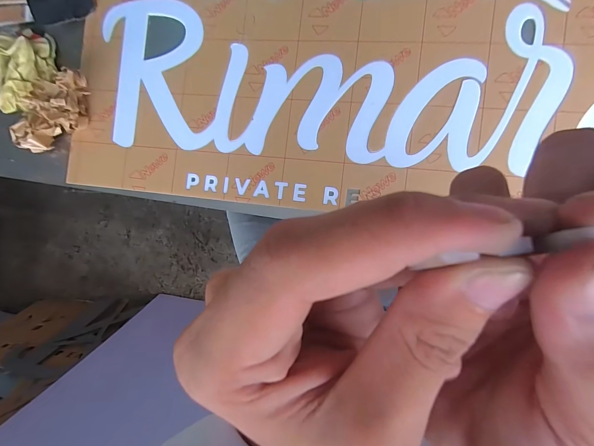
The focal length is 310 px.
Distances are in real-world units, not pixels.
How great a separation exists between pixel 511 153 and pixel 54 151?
32.40 inches

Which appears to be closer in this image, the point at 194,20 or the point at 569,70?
the point at 569,70

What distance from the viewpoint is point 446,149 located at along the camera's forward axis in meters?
0.475

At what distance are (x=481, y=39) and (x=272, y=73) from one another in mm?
329

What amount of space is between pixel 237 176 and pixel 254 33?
24.8cm

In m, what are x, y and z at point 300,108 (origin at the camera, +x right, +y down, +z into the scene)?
(0.006, -0.190, 0.516)

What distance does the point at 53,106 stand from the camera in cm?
52.1

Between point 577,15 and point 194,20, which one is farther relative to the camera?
point 194,20

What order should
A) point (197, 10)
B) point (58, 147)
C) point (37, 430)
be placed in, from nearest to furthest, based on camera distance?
1. point (197, 10)
2. point (58, 147)
3. point (37, 430)

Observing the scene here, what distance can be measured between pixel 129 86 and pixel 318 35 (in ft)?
1.166

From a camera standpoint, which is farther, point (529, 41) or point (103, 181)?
point (103, 181)

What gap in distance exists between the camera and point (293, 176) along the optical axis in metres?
0.518

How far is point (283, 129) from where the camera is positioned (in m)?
0.521

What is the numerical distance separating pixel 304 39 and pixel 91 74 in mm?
408

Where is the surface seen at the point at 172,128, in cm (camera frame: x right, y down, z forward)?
(-22.4, -17.1, 55.7)

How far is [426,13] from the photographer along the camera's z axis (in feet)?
1.603

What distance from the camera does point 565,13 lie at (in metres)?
0.453

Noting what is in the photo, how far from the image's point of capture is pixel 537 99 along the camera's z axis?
0.454m

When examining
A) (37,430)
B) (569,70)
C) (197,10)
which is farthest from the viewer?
(37,430)

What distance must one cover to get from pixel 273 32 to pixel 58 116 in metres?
0.400

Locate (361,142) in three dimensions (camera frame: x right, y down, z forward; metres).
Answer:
(0.104, -0.130, 0.498)

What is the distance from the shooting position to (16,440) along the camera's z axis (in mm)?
726

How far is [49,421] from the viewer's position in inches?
30.00
